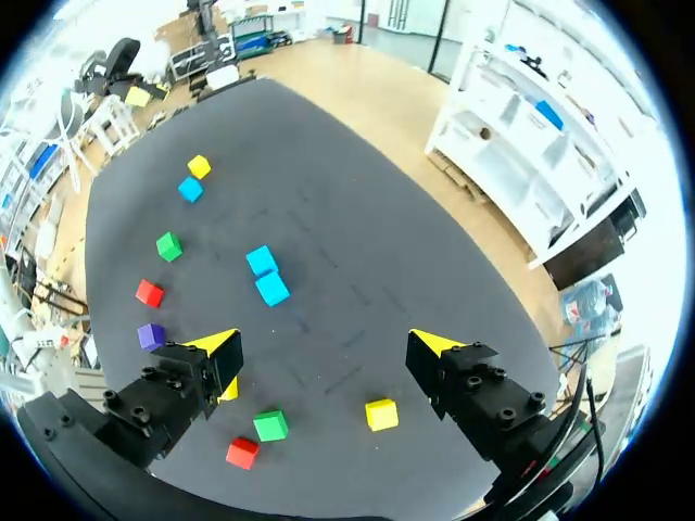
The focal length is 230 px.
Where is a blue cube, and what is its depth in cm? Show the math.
Location: (272, 287)
Edges: (264, 276), (279, 301)
Span in the image = sqrt((279 - 264)^2 + (301 - 276)^2) = 29 px
True span: about 3.6 cm
Distance = focal length * true span / span in the image = 230 * 3.6 / 29 = 28.6 cm
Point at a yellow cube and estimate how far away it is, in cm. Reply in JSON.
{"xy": [382, 413], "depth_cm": 20.7}
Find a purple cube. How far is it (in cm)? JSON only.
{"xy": [153, 335], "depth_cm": 22.7}
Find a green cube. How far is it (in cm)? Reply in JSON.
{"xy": [272, 423], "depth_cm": 19.7}
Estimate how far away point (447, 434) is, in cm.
21.1
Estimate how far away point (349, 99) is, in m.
1.766
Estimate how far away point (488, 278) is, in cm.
31.3
